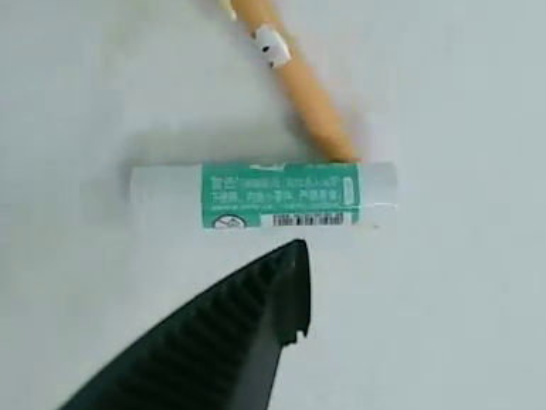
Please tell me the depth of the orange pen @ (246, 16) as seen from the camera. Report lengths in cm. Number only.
22.7

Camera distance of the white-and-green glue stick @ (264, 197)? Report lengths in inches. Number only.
9.4

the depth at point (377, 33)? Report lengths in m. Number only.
0.240

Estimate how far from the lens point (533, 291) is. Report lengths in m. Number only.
0.286

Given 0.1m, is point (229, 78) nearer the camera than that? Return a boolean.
false

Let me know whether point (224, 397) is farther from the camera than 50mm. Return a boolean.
true

